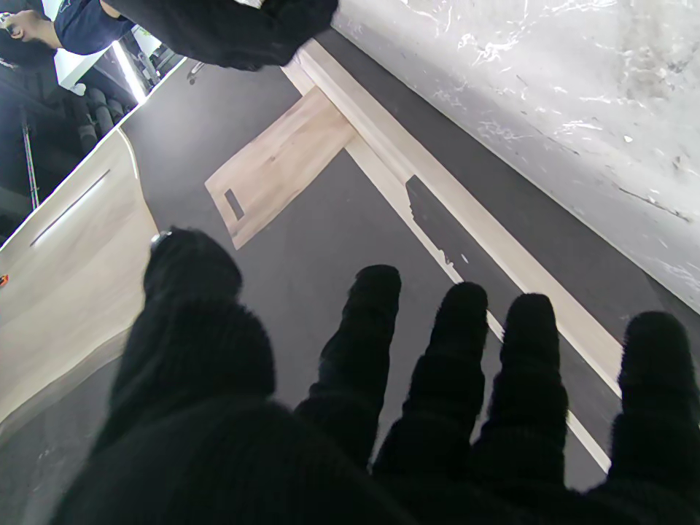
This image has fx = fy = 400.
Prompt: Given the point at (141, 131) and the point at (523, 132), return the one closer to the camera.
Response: the point at (523, 132)

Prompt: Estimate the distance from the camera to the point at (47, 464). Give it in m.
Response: 0.674 metres

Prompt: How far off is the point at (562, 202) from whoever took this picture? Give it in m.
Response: 0.394 metres

